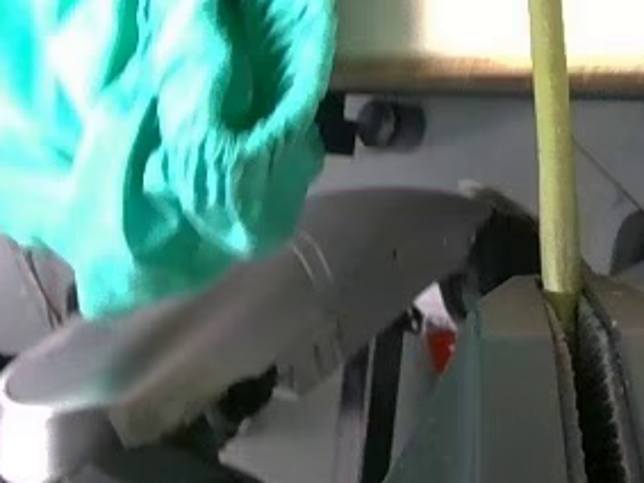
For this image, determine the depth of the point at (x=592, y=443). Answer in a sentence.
From the viewpoint of this photo, the point at (x=592, y=443) is 7.1 centimeters away.

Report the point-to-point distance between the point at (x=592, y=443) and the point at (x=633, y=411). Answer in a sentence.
The distance separating the point at (x=592, y=443) and the point at (x=633, y=411) is roughly 0.6 centimeters.

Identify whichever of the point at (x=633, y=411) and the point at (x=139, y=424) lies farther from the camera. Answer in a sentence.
Of the point at (x=633, y=411) and the point at (x=139, y=424), the more distant from the viewpoint is the point at (x=139, y=424).

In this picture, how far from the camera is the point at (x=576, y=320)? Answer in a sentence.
The distance from the camera to the point at (x=576, y=320) comes out to 8.5 centimeters.

